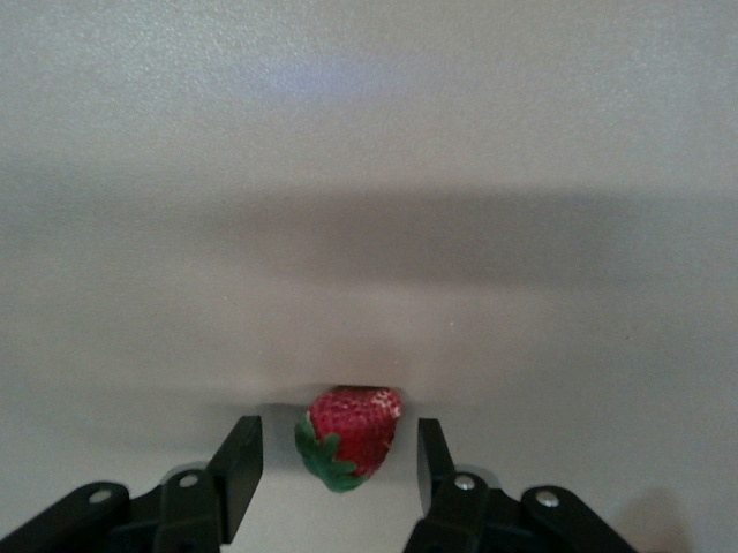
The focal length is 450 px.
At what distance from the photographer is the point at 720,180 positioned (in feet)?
0.45

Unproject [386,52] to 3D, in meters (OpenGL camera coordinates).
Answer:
(0.004, 0.064, -0.126)

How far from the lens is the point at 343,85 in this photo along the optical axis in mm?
129

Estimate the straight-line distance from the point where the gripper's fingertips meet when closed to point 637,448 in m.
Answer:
0.11

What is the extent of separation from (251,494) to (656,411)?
14.6 centimetres

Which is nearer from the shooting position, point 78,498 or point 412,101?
point 78,498

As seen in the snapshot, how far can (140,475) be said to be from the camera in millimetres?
170

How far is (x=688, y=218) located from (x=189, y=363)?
0.566 feet

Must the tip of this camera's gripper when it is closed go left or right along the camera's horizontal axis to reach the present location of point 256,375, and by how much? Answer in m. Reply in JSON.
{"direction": "left", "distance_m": 0.030}

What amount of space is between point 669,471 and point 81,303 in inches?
8.79

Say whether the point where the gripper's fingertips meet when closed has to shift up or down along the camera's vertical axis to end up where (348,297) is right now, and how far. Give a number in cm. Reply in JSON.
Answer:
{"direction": "up", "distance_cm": 5.3}

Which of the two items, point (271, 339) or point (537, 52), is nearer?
point (537, 52)

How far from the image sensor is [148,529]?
0.334 feet

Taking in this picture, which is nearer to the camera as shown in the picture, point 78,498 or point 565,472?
point 78,498

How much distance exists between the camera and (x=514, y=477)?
17.0 centimetres

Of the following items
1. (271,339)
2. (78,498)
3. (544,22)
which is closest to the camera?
(78,498)

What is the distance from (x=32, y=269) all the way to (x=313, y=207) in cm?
9.5

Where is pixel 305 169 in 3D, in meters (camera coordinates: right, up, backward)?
(-0.020, 0.033, -0.136)

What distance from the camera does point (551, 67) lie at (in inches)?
5.02

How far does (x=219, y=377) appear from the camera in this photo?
15.7cm

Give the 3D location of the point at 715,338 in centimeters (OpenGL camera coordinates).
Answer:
(11.9, -2.1, -15.3)

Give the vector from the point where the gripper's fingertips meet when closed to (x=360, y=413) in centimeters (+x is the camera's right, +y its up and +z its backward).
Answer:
(0.7, 1.5, 1.7)

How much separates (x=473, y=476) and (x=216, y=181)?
0.367 feet

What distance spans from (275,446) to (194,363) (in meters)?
0.04

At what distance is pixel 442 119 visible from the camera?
5.18 inches

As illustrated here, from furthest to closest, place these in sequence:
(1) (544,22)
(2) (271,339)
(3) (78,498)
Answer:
(2) (271,339)
(1) (544,22)
(3) (78,498)

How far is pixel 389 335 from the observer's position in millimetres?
153
